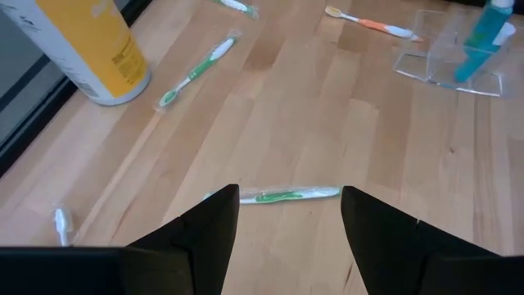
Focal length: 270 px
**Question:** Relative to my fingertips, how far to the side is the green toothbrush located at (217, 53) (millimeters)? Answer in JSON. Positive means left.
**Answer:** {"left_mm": 94}

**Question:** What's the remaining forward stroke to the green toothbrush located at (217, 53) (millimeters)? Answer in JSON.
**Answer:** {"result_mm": 393}

